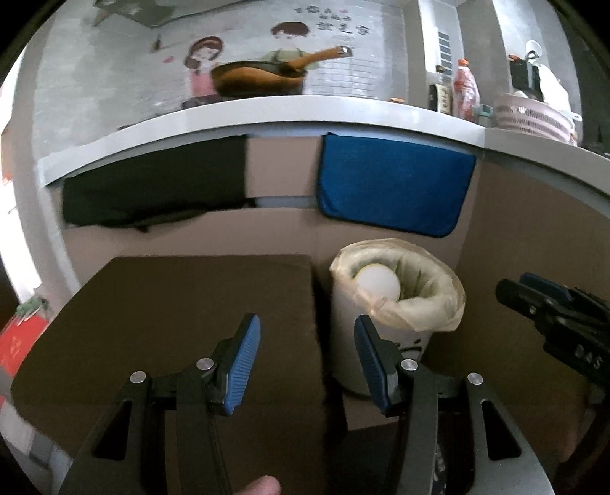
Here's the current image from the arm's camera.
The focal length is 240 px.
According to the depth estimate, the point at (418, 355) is 40.3 cm from the camera.
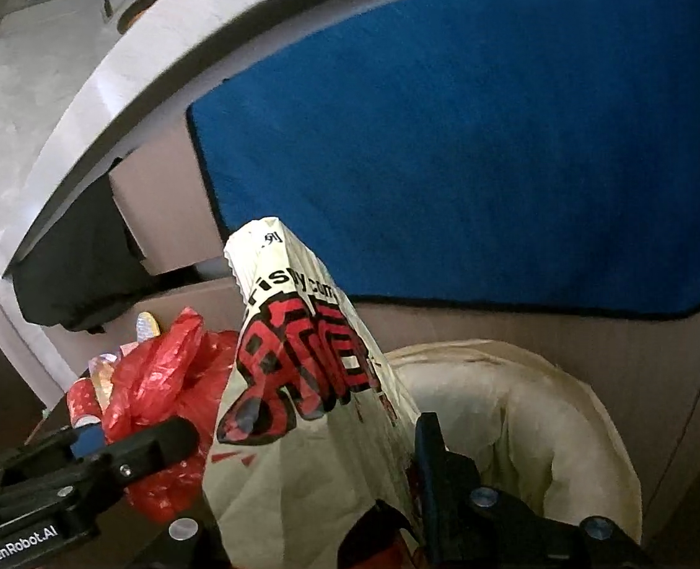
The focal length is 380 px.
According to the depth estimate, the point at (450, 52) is 16.5 cm from the camera.
